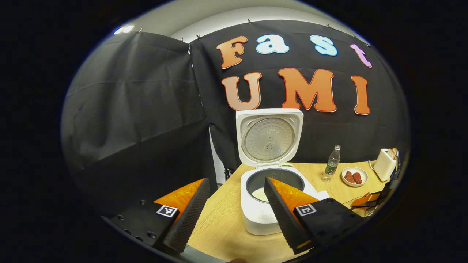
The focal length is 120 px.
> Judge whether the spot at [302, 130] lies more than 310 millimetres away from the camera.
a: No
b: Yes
b
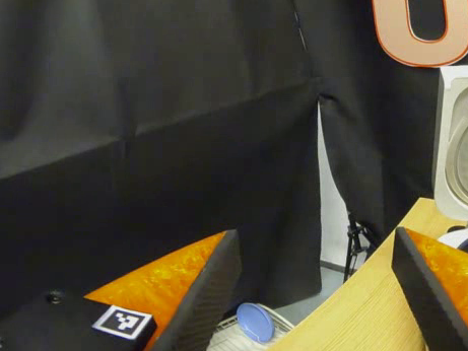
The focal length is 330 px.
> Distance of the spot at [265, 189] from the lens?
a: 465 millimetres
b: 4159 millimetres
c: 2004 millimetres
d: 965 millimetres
d
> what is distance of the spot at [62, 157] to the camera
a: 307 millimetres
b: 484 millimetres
b
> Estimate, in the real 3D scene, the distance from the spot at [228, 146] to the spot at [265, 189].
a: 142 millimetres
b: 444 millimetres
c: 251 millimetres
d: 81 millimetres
c
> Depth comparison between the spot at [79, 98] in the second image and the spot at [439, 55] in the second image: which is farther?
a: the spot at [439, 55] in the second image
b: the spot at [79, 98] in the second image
a
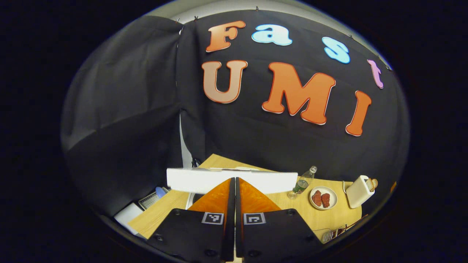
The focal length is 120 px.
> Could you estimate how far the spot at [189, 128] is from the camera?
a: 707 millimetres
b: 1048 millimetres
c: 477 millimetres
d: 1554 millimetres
b
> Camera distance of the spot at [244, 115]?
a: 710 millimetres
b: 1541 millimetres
a
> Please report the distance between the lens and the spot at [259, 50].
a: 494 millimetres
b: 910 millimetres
a
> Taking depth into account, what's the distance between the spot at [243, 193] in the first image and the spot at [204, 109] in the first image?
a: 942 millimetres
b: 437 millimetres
a
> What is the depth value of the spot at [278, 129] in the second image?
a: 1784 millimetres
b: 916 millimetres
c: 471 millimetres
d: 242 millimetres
b
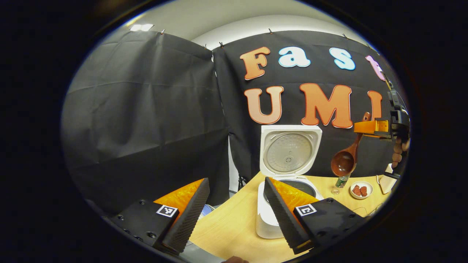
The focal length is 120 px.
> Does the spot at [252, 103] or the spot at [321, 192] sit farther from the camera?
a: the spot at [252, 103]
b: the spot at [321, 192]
a
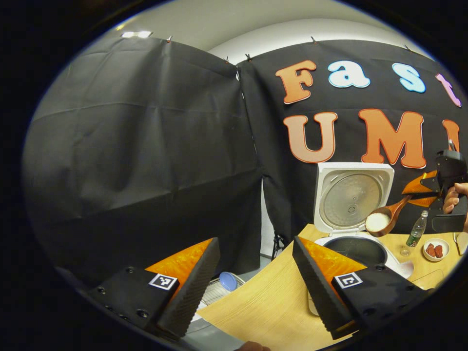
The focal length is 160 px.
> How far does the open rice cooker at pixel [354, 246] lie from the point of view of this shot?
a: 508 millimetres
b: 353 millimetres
b
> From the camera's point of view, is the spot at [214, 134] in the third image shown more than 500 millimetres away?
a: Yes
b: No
a
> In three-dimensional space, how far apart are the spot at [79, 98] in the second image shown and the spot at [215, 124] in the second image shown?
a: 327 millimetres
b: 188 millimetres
a
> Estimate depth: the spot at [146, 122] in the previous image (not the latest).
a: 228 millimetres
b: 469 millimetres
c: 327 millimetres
b
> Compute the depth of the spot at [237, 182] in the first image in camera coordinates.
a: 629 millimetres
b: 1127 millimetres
a
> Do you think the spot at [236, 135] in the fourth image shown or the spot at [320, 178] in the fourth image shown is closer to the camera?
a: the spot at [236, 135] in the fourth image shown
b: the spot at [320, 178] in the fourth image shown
b
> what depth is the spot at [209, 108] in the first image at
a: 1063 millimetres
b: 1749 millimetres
a
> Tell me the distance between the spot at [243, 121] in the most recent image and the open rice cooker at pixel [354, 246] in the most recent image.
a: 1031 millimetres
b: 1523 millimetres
a
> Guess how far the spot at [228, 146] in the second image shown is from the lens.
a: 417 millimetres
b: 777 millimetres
b
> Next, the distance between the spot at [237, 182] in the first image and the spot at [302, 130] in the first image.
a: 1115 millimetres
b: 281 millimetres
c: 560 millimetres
c
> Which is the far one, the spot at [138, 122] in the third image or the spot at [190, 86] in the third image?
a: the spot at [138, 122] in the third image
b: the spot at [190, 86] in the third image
b
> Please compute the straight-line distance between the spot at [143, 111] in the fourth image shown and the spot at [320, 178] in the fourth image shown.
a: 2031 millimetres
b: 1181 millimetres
b
